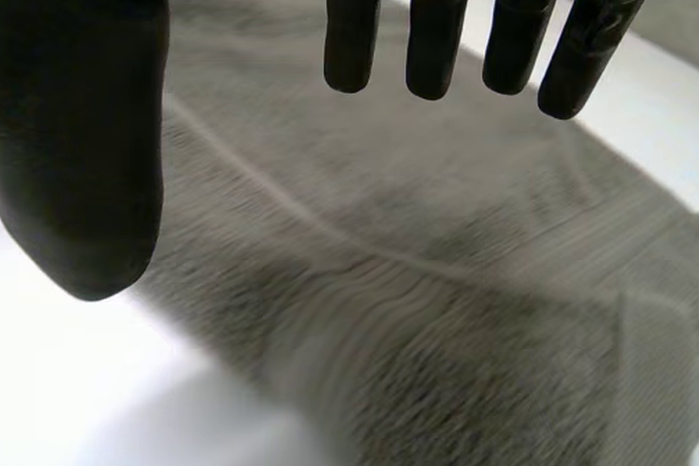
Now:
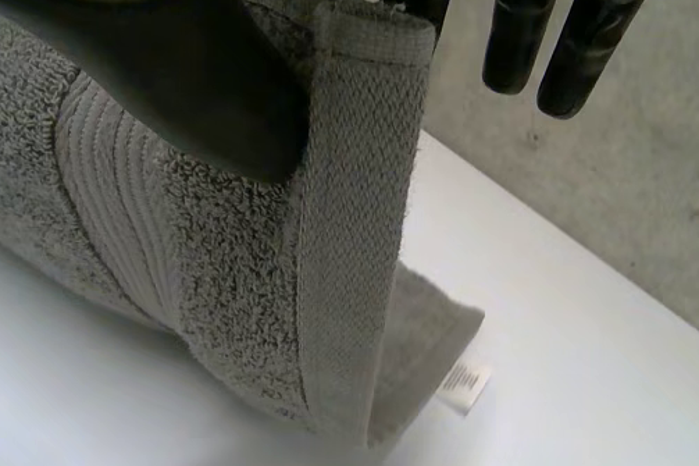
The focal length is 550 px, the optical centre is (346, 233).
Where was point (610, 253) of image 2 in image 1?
out of view
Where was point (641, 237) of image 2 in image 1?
out of view
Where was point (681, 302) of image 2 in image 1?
out of view
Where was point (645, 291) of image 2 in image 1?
out of view
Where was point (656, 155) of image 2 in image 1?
out of view
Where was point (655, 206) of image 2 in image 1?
out of view
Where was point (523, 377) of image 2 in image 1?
out of view
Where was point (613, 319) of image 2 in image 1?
out of view
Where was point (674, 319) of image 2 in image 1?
out of view
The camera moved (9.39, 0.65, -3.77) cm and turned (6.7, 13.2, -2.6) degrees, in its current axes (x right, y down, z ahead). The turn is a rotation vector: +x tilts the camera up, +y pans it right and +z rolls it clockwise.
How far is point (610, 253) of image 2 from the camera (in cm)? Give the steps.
In image 1: out of view, so can't triangulate
Estimated depth ≈ 67.7 cm
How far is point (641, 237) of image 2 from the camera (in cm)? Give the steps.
In image 1: out of view, so can't triangulate
Estimated depth ≈ 65.4 cm
